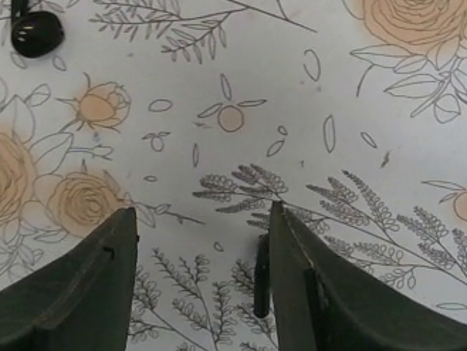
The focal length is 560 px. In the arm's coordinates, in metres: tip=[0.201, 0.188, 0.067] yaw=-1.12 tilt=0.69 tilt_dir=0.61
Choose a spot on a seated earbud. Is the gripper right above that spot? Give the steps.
Seated earbud: pixel (39, 33)
Where the gripper would land: (225, 173)
Gap right in the image ≈ -0.062 m
Gap up in the image ≈ 0.050 m
Image right, in the arm's axes = (cos(yaw), sin(yaw)) = (cos(-1.12), sin(-1.12)) = (0.436, -0.900)
Image up, in the arm's axes = (-sin(yaw), cos(yaw)) = (0.900, 0.436)
Move = gap right × image right + gap up × image up = -0.062 × (0.436, -0.900) + 0.050 × (0.900, 0.436) = (0.018, 0.078) m
Target = tip + move = (0.201, 0.188) + (0.018, 0.078) = (0.219, 0.266) m
Length of the move = √(0.018² + 0.078²) = 0.080 m
Lined up (within 0.02 m)? 0.080 ≥ 0.02, so no
